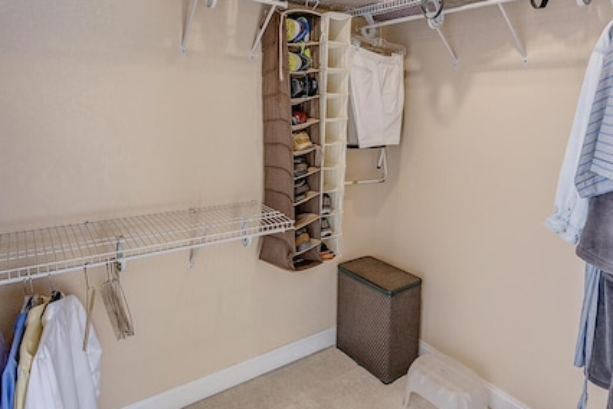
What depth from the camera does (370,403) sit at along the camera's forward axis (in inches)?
85.6

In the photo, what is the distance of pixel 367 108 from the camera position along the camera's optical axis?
2171 mm

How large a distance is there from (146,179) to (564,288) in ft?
5.90

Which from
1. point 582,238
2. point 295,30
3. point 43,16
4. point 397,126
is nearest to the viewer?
point 582,238

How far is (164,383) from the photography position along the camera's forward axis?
2119 millimetres

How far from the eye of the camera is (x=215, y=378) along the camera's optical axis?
2249 mm

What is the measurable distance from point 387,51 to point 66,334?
1.87 meters

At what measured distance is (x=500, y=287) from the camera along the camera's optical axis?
6.58 ft

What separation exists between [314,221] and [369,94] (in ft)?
2.28

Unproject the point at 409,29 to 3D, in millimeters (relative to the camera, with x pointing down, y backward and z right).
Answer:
(-963, -2293, 569)

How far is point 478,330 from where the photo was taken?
214 cm

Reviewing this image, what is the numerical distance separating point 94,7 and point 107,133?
1.55 ft

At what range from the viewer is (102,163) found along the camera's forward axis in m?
1.79

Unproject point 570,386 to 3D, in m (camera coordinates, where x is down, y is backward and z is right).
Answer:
(0.75, -1.78, 1.10)

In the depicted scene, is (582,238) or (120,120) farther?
(120,120)

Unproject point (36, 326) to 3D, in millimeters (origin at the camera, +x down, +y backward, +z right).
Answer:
(394, -1555, -881)

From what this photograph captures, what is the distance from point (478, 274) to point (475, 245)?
141 millimetres

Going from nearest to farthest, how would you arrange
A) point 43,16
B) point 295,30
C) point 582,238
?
point 582,238
point 43,16
point 295,30

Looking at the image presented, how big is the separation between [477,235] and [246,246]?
44.7 inches

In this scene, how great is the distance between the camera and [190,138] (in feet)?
6.42

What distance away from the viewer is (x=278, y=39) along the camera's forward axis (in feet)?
6.24

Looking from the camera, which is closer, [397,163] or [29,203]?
[29,203]

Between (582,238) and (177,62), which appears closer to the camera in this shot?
(582,238)
